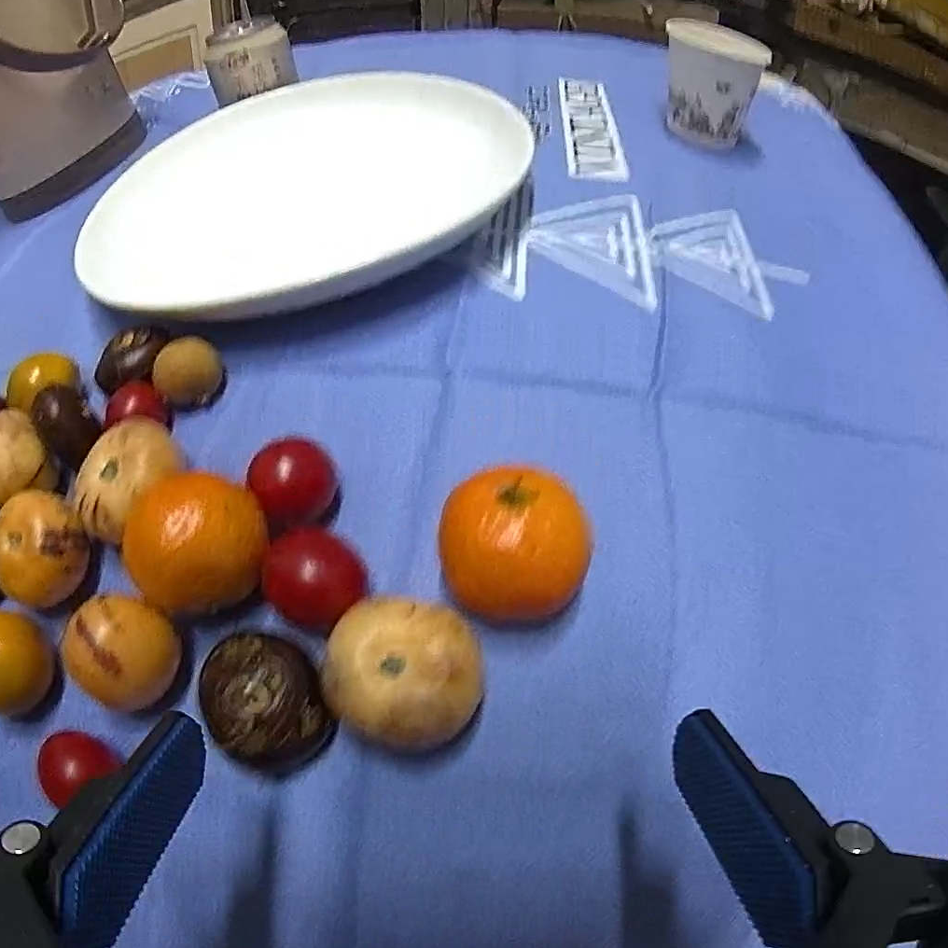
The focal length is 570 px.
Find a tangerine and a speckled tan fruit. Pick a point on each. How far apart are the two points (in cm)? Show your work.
Tangerine: pixel (516, 530), depth ≈ 15.1 cm
Speckled tan fruit: pixel (121, 652), depth ≈ 14.9 cm
Offset in the image plane ≈ 11.9 cm
Depth offset = 15.1 - 14.9 = 0.2 cm
Distance = √(offset in the image plane² + depth offset²) = √(11.9² + 0.2²) = 11.9 cm
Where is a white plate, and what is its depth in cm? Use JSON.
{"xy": [318, 189], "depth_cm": 27.2}
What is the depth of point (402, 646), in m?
0.149
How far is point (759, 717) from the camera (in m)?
0.157
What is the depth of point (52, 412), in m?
0.185
